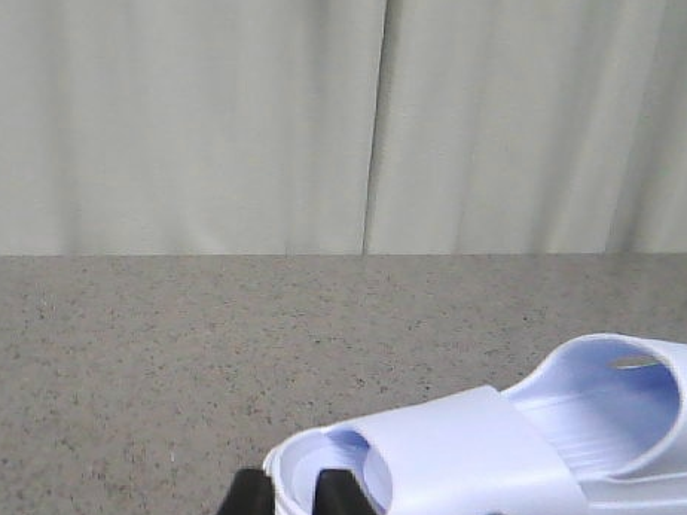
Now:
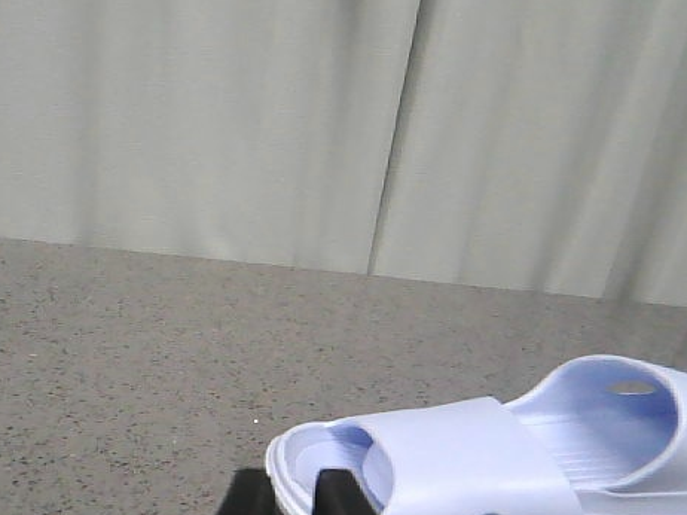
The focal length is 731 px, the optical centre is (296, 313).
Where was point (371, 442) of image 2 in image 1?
[368, 447]
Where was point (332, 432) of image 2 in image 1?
[330, 437]
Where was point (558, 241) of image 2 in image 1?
[554, 201]
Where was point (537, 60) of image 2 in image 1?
[517, 17]
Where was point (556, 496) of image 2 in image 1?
[559, 488]
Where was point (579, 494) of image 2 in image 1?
[582, 484]
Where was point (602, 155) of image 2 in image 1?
[593, 108]
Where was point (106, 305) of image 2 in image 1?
[96, 318]
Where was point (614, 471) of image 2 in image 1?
[619, 452]
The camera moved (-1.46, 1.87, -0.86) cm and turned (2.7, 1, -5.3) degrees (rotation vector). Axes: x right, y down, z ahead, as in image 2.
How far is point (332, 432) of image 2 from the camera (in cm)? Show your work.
Match in image 1: (330, 437)
Lens distortion: small
With the camera's turn undone = (330, 437) rotated by (-2.7, -1, 5.3) degrees = (304, 475)
Shift in y = 475 - 432 = 43 px
Pixels from centre = 475 - 313 = 162 px
Depth = (focal length * move down - pixels from centre * move ahead) / shift = (731 * 1.87 - 162 * (-0.86)) / 43 = (1366.97 - (-139.32)) / 43 = 1506.29 / 43 = 35.0 cm
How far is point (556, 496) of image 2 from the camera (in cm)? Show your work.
Match in image 1: (559, 488)
Lens distortion: small
With the camera's turn undone = (559, 488) rotated by (-2.7, -1, 5.3) degrees = (529, 547)
Shift in y = 547 - 496 = 51 px
Pixels from centre = 547 - 313 = 234 px
Depth = (focal length * move down - pixels from centre * move ahead) / shift = (731 * 1.87 - 234 * (-0.86)) / 51 = (1366.97 - (-201.24)) / 51 = 1568.21 / 51 = 30.7 cm
